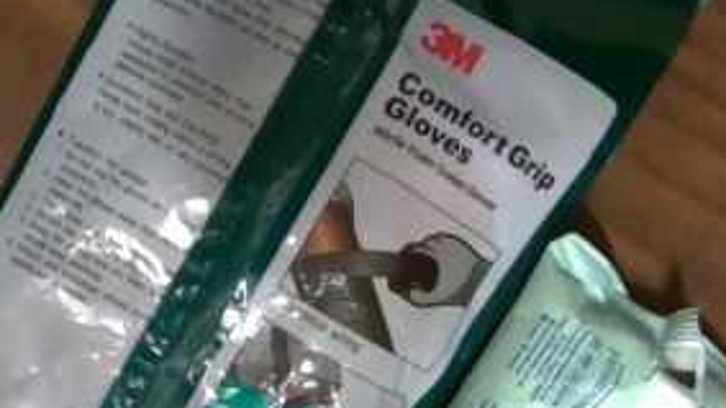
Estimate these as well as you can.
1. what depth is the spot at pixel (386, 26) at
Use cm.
22.1 cm
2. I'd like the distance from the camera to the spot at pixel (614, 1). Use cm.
24.0 cm
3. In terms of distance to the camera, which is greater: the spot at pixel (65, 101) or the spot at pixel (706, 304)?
the spot at pixel (706, 304)
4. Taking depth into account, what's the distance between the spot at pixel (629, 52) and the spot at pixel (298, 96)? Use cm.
8.9 cm
